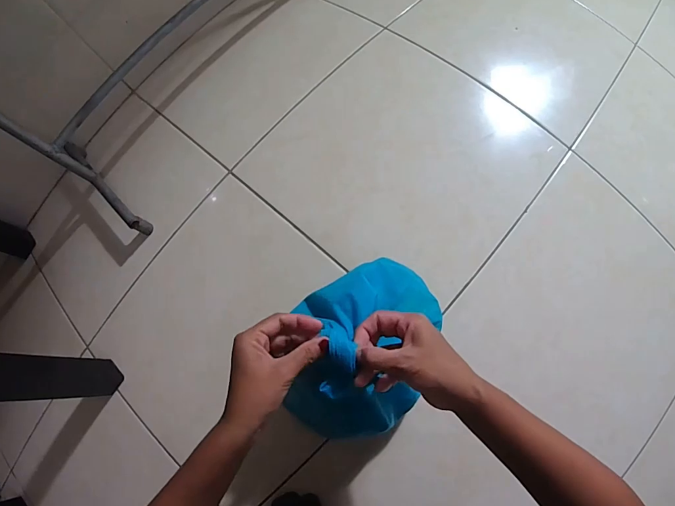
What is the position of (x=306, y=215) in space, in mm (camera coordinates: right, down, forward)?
(-46, -57, 604)

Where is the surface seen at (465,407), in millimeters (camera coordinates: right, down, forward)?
(108, 128, 308)

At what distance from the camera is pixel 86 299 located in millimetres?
765

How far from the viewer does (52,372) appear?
2.515 ft

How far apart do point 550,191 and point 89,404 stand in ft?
2.767

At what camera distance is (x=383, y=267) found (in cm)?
46.6

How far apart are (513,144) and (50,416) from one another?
1.054m

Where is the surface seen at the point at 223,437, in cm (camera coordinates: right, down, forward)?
(-9.6, 15.4, 30.7)

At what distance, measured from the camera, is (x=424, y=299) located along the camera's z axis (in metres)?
0.463

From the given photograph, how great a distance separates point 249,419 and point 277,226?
0.348 meters

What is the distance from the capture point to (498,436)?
29.4 cm

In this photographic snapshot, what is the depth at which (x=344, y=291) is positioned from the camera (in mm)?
417

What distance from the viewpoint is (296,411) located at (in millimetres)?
482

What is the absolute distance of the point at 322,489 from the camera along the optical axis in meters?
0.493

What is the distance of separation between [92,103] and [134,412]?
0.497 metres

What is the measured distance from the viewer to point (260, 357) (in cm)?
33.6
